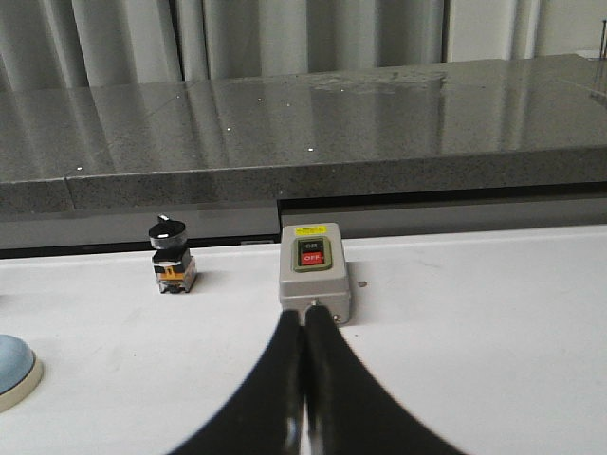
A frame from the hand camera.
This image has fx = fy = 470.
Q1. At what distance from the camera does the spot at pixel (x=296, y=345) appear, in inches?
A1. Looks like 3.6 in.

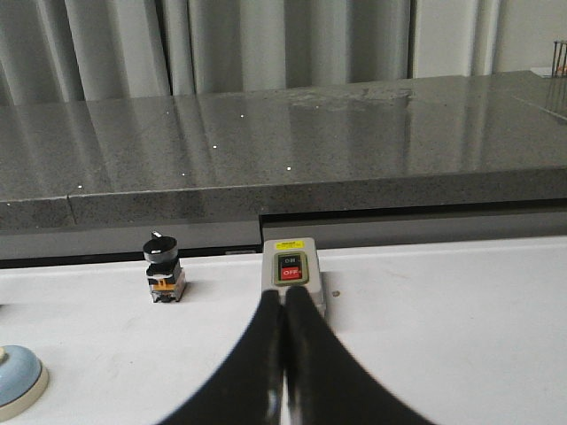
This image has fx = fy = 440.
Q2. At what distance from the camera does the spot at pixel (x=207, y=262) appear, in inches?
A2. Looks like 21.5 in.

